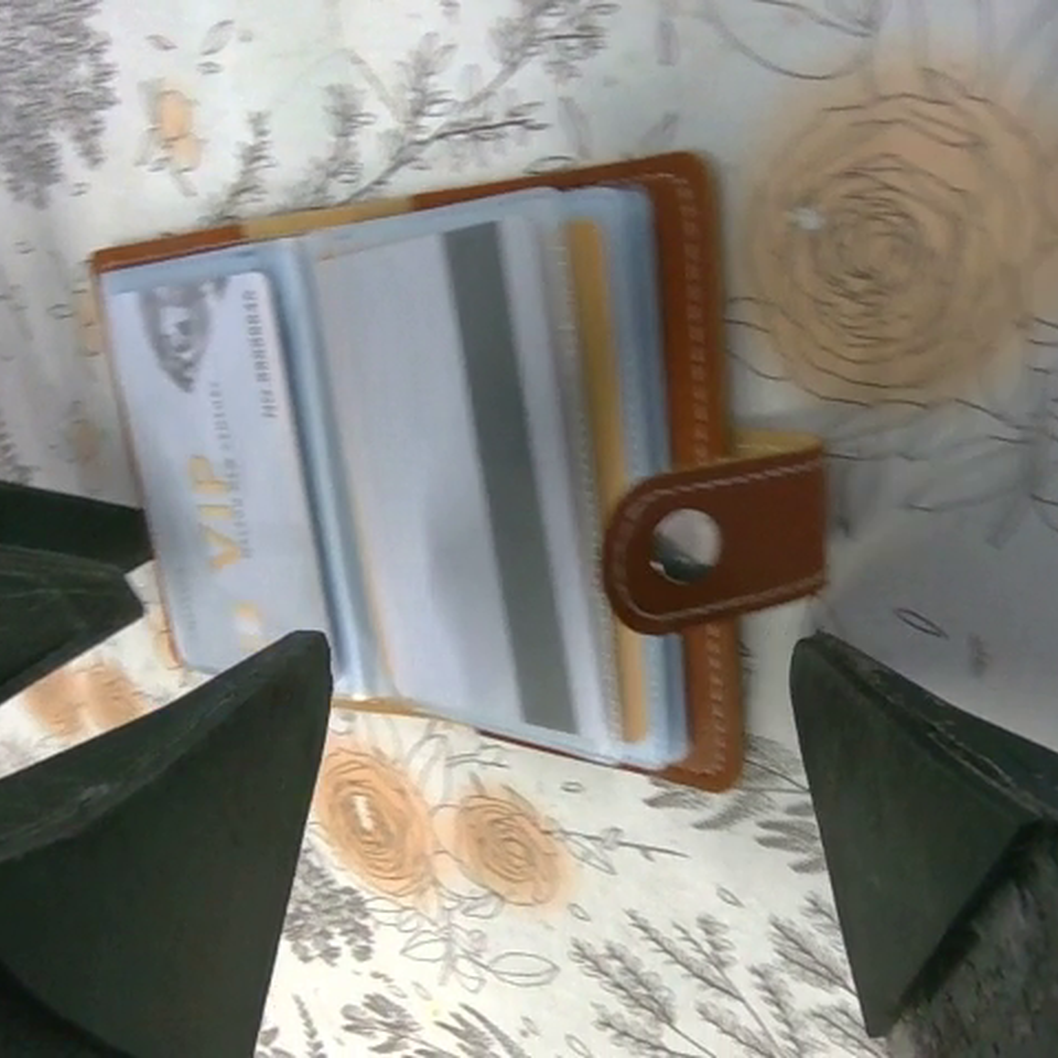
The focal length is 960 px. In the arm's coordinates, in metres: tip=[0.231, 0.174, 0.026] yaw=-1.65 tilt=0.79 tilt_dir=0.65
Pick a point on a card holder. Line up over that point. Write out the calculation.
Card holder: at (741, 474)
Going straight down, the gripper lands at: (596, 634)
Offset right in the image ≈ 0.027 m
Offset up in the image ≈ 0.031 m
Image right, in the arm's axes = (cos(yaw), sin(yaw)) = (cos(-1.65), sin(-1.65)) = (-0.079, -0.997)
Image up, in the arm's axes = (-sin(yaw), cos(yaw)) = (0.997, -0.079)
Move = offset right × image right + offset up × image up = 0.027 × (-0.079, -0.997) + 0.031 × (0.997, -0.079) = (0.029, -0.029) m
Target = tip + move = (0.231, 0.174) + (0.029, -0.029) = (0.260, 0.145) m
Length of the move = √(0.029² + (-0.029)²) = 0.041 m
Already lined up (within 0.02 m)? 0.041 ≥ 0.02, so no
